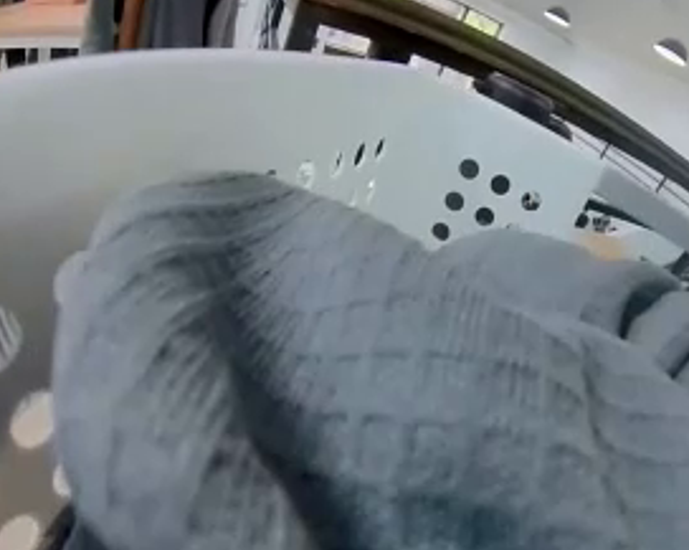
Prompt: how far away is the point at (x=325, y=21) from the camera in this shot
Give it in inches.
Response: 21.4 inches

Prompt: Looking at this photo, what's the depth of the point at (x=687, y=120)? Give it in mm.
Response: 4144 millimeters

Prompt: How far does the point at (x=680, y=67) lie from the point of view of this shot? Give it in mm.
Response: 3977 millimeters

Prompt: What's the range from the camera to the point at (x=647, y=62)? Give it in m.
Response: 4.408 meters

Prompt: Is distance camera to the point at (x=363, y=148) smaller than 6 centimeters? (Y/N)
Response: N

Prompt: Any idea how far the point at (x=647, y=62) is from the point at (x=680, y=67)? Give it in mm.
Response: 546 millimeters

